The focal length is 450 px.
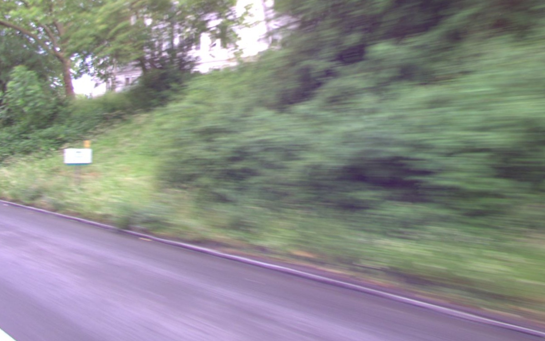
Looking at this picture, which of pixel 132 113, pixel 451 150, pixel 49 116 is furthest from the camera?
pixel 49 116

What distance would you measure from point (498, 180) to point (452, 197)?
60cm

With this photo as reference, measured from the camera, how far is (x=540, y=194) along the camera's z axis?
5043mm

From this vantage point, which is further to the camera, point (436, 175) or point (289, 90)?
point (289, 90)

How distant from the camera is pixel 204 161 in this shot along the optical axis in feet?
31.7

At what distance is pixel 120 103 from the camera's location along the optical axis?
20.1 metres

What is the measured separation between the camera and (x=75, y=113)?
77.2 feet

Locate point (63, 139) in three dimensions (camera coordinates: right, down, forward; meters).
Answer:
(-7.44, -1.07, 16.29)

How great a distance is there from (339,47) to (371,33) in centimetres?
89

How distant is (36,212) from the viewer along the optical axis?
11422mm

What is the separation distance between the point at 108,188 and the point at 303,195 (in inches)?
233

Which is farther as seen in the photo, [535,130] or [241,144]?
[241,144]

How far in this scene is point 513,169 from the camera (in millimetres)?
5041

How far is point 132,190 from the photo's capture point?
401 inches

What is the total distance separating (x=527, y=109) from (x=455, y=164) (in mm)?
1066

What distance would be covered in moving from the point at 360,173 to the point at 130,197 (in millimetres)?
5521

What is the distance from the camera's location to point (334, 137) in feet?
21.3

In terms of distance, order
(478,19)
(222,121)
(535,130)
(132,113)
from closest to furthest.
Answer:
(535,130), (478,19), (222,121), (132,113)

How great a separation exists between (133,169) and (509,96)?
963 centimetres

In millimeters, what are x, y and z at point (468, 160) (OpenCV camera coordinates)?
(2160, -106, 4960)

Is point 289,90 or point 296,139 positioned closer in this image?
point 296,139

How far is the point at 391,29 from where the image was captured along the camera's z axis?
8339mm

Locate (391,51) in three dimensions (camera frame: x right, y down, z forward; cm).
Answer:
(214, -207, 793)
